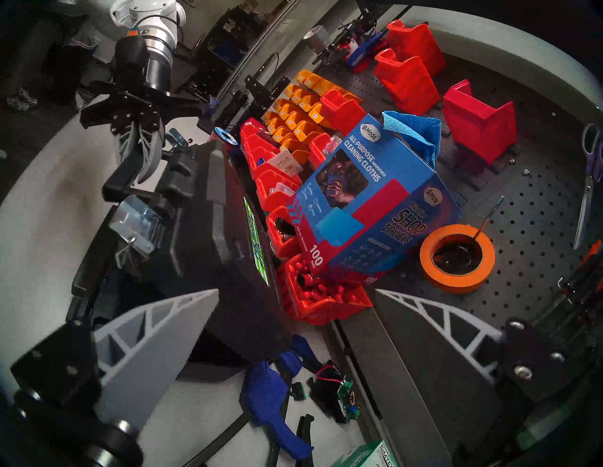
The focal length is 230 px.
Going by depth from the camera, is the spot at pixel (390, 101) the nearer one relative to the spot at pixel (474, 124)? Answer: no
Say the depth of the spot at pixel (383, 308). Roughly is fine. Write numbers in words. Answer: ten centimetres
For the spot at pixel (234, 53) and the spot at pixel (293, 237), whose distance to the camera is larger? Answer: the spot at pixel (234, 53)
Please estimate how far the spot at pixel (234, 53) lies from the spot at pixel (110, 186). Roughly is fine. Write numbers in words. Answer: four hundred seventy-four centimetres
